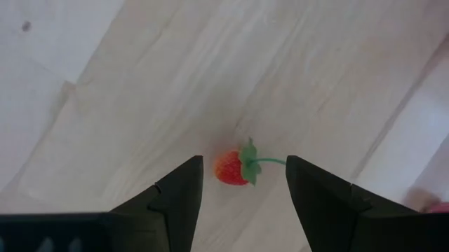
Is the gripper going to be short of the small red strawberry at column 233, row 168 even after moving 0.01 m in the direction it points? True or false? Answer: True
